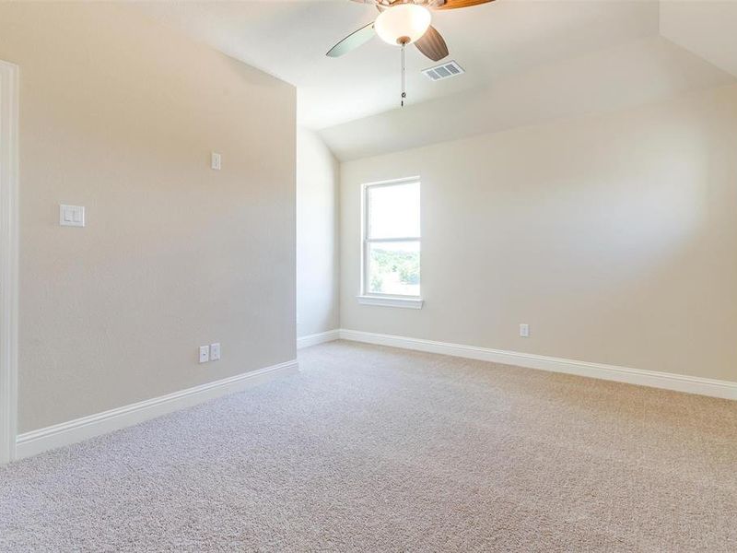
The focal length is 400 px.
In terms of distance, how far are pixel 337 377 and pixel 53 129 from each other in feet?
9.06

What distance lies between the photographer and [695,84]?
3317 millimetres

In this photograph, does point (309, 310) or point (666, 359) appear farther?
point (309, 310)

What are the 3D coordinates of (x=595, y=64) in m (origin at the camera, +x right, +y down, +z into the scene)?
(1.84, -1.72, 3.35)

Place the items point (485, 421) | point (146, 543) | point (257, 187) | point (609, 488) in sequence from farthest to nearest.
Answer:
point (257, 187)
point (485, 421)
point (609, 488)
point (146, 543)

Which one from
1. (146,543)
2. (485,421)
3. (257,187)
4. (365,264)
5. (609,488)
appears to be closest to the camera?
(146,543)

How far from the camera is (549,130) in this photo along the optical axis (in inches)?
159

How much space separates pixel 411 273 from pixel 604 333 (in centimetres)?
214

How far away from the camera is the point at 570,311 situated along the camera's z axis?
3.96 m

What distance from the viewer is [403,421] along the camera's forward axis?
2.70m

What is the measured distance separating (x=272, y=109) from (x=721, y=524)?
3.82 metres

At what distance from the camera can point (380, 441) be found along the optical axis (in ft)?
7.87

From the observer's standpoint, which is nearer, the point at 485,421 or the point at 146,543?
the point at 146,543

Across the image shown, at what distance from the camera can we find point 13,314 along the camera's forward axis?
206 centimetres

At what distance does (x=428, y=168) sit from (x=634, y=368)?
9.48ft

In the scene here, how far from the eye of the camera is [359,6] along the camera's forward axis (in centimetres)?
253

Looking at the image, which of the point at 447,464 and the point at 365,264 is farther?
the point at 365,264

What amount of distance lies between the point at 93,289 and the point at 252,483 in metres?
1.54

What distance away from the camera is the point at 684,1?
2572 mm

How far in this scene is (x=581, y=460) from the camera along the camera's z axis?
2.22 metres

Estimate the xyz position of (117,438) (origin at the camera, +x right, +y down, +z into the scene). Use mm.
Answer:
(-1525, 981, 2367)

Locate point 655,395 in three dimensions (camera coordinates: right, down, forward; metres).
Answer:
(2.29, 0.96, 3.33)

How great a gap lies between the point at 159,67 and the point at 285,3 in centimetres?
98
